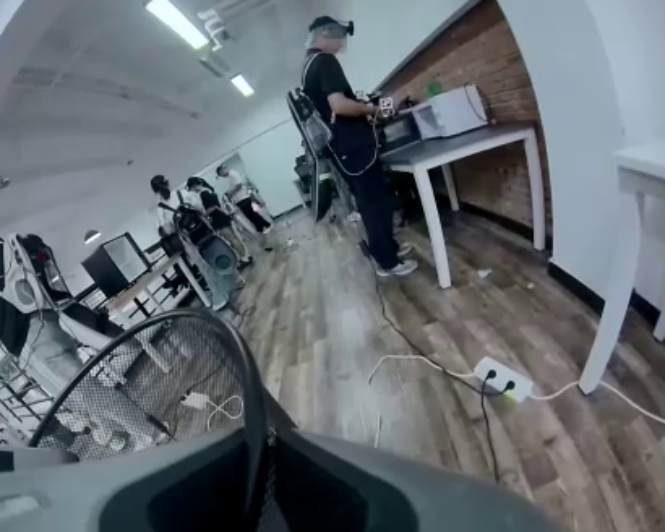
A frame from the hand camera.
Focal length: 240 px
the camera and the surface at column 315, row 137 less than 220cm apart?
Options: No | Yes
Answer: Yes
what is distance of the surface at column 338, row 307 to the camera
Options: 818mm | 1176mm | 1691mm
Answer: 1691mm
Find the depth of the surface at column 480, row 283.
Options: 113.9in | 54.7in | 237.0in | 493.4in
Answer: 54.7in
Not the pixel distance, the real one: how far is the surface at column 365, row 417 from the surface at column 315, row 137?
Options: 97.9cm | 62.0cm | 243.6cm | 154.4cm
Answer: 154.4cm
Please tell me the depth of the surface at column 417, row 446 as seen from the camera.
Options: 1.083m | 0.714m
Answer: 0.714m
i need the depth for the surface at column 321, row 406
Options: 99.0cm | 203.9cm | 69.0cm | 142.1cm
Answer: 99.0cm
